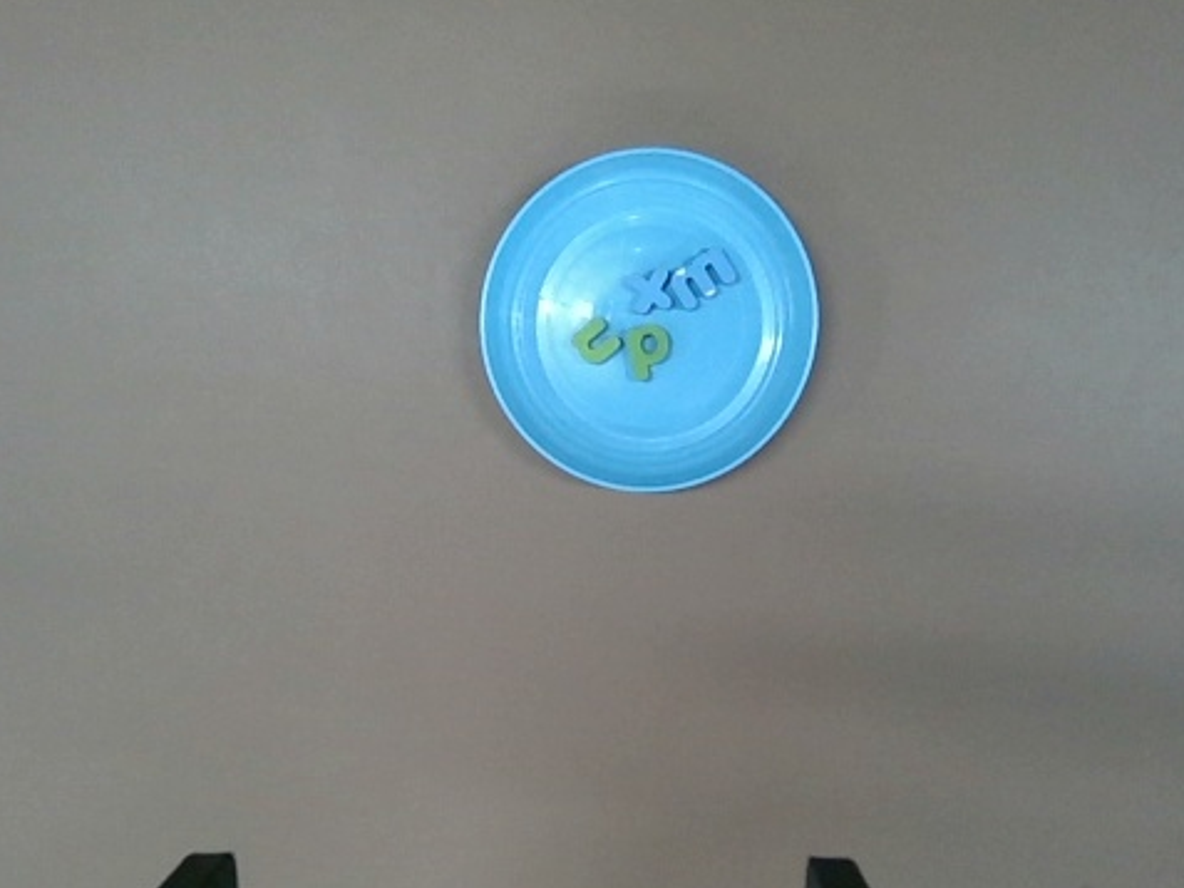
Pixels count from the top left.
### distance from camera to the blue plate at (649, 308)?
The depth is 22.9 in.

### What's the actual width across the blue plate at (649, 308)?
That'd be about 7.8 in.

